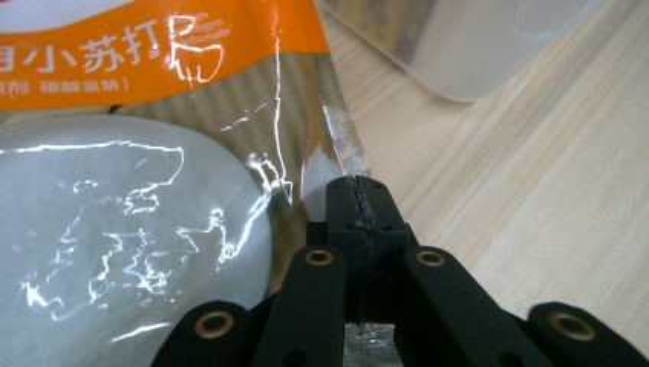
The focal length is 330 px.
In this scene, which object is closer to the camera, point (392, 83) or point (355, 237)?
point (355, 237)

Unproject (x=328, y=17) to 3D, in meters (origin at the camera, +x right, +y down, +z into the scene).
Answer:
(0.002, -0.086, 0.171)

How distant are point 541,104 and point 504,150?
36 mm

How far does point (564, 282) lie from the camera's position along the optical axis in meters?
0.130

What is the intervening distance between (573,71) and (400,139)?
105mm

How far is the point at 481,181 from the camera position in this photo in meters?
0.144

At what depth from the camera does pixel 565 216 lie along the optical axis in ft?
0.461

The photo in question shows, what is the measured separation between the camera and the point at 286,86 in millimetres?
112

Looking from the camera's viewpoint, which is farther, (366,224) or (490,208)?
(490,208)

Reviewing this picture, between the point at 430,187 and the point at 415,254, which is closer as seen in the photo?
the point at 415,254

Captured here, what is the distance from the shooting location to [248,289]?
0.302 feet

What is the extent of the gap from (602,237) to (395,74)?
0.114 metres

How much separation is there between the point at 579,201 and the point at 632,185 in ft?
0.094

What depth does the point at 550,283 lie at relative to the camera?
13.0 cm

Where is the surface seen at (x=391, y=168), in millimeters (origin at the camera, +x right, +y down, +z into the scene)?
(28, -6, 143)

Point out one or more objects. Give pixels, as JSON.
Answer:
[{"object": "orange-and-clear pouch", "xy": [138, 230]}]

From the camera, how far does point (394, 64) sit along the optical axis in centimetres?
16.3

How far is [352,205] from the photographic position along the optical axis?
8.9 centimetres
